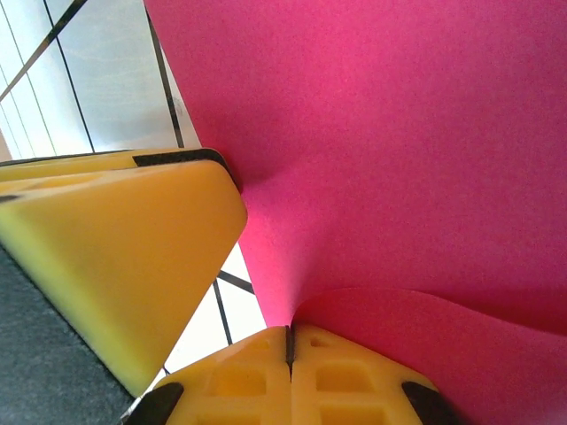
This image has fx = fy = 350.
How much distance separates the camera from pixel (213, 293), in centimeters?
roughly 13.0 centimeters
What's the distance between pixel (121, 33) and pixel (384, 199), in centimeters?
roughly 10.6 centimeters
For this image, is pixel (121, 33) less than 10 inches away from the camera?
yes
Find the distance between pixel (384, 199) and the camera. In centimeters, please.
roughly 6.3 centimeters
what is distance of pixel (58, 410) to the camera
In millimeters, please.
roughly 52 millimeters
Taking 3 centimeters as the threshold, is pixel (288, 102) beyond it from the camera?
yes
